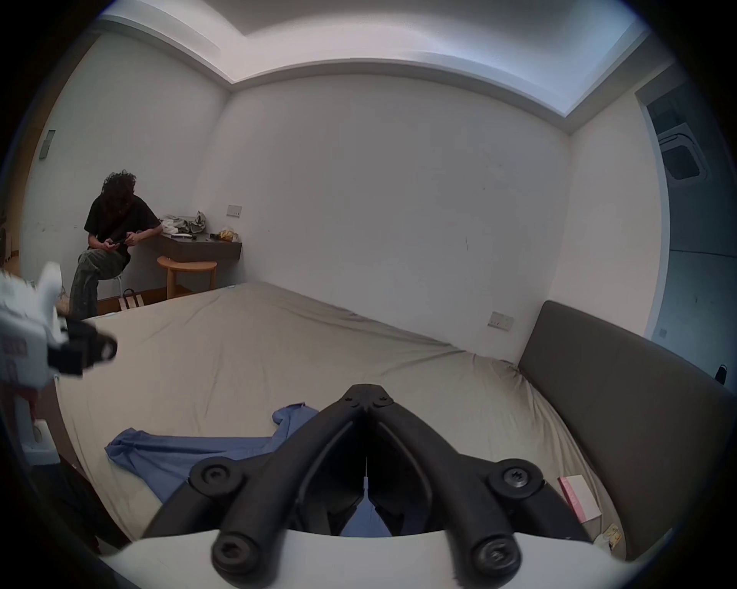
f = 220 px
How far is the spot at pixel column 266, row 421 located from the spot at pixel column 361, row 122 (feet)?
5.7
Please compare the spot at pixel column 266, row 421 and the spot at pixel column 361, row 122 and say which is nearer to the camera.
spot at pixel column 266, row 421
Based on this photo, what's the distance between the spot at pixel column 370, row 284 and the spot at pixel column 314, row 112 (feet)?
4.7
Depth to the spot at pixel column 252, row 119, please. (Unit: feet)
4.5
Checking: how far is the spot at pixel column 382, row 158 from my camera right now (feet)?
4.1
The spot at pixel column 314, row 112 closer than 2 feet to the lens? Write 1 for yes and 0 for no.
0
